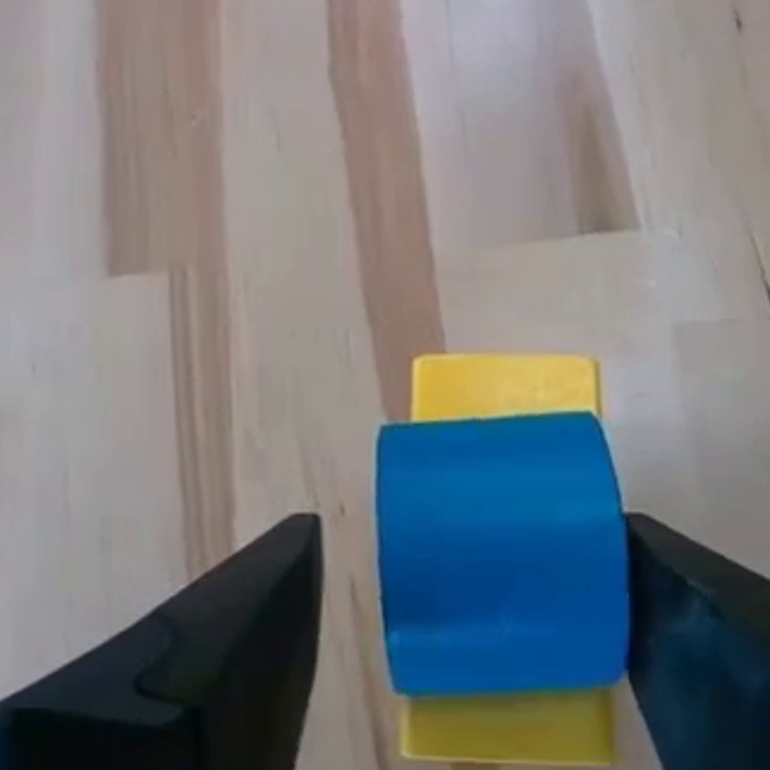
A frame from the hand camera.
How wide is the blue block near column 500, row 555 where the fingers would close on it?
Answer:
2.7 cm wide.
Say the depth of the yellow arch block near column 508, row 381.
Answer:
11.1 cm, roughly.
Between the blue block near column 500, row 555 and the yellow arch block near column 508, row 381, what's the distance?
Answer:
approx 3.3 cm
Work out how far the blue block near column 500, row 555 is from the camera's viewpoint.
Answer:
8.6 cm, roughly.
